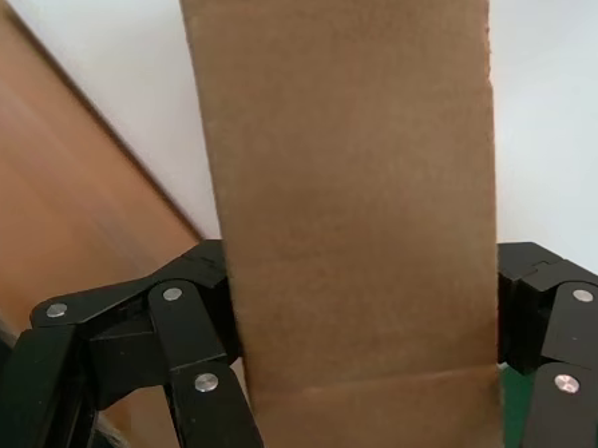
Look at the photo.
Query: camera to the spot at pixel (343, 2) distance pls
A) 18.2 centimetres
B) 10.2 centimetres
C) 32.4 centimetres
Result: B
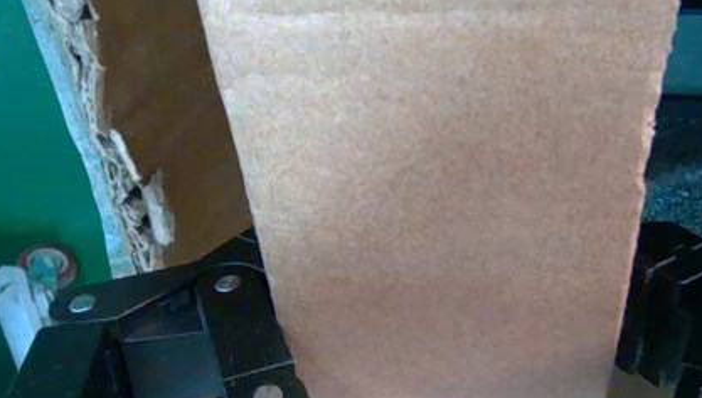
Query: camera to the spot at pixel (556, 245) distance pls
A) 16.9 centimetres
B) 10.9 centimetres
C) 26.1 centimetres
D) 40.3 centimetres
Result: B
